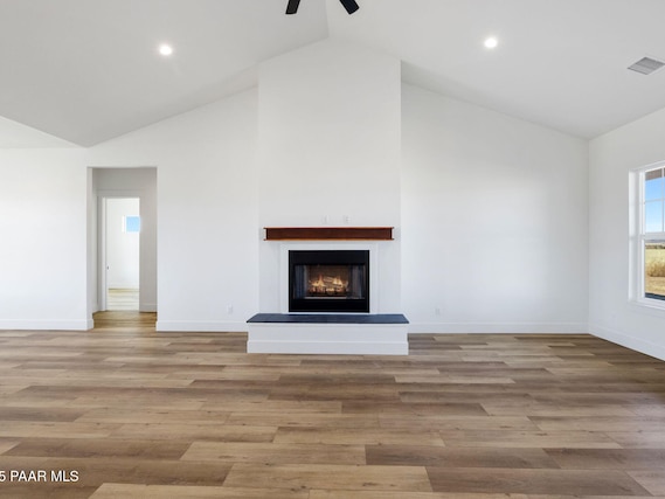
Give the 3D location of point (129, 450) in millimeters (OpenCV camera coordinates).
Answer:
(-1198, 1185, 2337)

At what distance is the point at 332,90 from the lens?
16.2ft

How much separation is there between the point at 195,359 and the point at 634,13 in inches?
198

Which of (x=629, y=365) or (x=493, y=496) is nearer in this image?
(x=493, y=496)

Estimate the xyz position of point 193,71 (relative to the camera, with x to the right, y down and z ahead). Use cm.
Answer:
(-166, -213, 474)

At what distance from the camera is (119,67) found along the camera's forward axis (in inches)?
166

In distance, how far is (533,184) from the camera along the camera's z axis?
5.55 metres

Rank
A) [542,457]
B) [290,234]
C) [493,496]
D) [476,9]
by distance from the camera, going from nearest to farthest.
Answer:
[493,496] → [542,457] → [476,9] → [290,234]

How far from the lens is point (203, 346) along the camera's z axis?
15.9ft

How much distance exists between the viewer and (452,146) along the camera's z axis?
562 centimetres

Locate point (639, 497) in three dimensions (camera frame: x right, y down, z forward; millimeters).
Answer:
(1483, 1195, 1886)

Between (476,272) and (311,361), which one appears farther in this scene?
(476,272)

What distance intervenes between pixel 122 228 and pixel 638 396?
1222 centimetres

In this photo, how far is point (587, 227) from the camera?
217 inches

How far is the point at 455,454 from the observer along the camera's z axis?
7.50 ft

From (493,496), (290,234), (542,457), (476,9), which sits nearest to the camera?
(493,496)

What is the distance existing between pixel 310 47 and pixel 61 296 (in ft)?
16.2

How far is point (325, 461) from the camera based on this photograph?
2.21 m

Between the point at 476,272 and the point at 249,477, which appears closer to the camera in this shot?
the point at 249,477

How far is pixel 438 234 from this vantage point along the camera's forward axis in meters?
5.62

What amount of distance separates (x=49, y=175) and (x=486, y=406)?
20.9 ft

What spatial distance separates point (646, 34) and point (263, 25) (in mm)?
3552

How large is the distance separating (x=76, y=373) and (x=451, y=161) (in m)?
5.15
